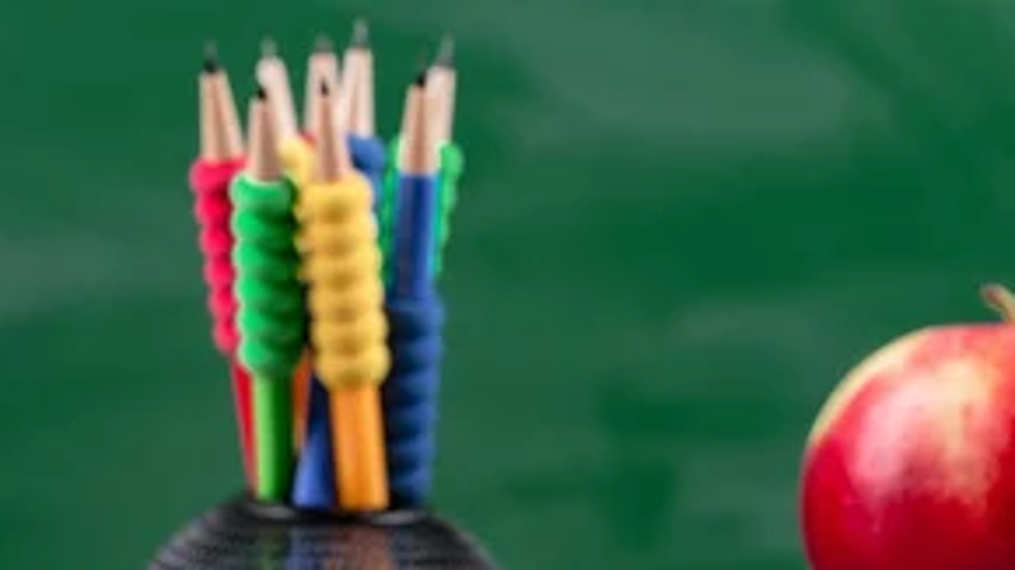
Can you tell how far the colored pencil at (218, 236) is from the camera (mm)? About 1016 mm.
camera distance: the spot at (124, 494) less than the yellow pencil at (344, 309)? No.
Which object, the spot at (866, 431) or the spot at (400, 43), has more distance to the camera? The spot at (400, 43).
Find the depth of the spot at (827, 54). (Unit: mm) About 1316 mm.
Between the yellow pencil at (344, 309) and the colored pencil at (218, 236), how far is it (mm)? About 45 mm.
